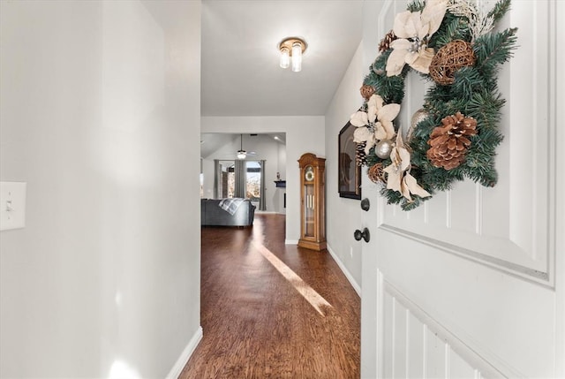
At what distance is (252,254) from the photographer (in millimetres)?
3990

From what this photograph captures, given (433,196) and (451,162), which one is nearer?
(451,162)

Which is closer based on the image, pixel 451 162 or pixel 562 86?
pixel 562 86

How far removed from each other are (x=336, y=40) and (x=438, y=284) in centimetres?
241

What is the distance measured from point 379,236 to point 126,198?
3.41 ft

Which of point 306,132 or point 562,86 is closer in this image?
point 562,86

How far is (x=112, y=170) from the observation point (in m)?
0.92

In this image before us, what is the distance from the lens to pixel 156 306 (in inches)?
48.1

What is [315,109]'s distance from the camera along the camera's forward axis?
4477mm

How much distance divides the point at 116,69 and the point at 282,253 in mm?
3558

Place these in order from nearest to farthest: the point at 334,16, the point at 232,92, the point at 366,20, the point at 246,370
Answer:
the point at 366,20
the point at 246,370
the point at 334,16
the point at 232,92

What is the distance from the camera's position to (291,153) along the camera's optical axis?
4836 mm

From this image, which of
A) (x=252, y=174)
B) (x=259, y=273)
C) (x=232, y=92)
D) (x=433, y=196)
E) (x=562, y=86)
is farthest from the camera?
(x=252, y=174)

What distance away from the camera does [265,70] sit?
3.03 metres

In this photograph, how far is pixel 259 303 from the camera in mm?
2291

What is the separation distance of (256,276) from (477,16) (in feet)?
9.60

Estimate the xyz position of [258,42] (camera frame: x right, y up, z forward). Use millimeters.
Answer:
(-235, 1418, 2443)

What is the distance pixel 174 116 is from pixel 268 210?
9.55 metres

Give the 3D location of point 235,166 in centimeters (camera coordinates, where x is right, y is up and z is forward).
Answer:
(-205, 100, 1096)

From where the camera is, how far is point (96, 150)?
2.77ft

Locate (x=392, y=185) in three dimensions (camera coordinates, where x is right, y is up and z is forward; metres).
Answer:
(0.33, 0.01, 0.75)

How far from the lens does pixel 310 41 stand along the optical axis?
96.0 inches

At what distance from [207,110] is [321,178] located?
2395mm
